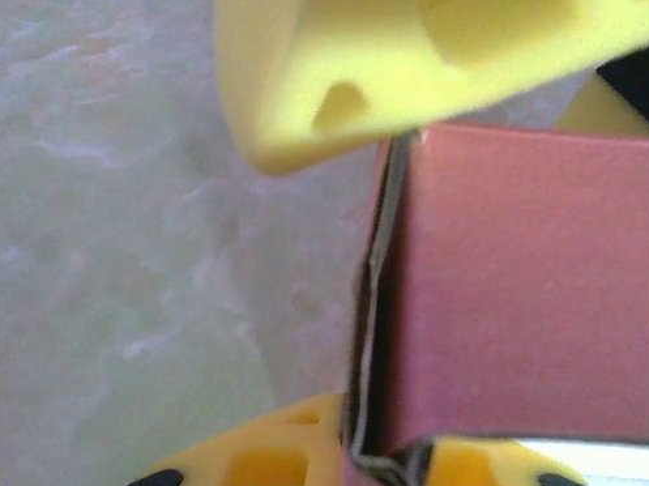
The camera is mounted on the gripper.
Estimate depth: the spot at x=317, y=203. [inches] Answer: 8.3in
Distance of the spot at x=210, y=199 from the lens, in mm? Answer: 209mm
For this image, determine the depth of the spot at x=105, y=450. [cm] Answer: 15.1cm
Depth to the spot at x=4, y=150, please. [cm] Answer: 22.2cm
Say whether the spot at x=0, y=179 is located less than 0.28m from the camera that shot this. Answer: yep
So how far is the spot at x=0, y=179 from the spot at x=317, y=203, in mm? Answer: 128mm
